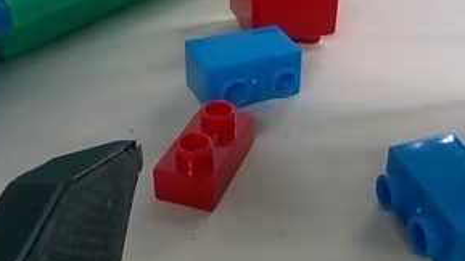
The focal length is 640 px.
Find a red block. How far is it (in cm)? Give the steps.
Pixel: (197, 169)
Opposite edges: (176, 140), (234, 175)
Size in the image = sqrt((234 - 176)^2 + (175 - 140)^2) = 68 px
Actual size: about 1.8 cm
Distance from the camera = focal length * actual size / size in the image = 640 * 1.8 / 68 = 16.9 cm
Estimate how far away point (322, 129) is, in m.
0.193
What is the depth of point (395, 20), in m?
0.263
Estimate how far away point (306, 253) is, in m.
0.150
